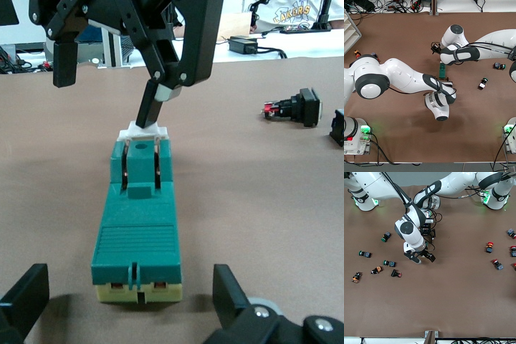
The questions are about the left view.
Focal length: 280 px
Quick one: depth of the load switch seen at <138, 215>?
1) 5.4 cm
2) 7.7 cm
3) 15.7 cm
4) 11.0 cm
3
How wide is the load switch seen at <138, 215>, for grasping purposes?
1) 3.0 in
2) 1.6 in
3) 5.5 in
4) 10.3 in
2
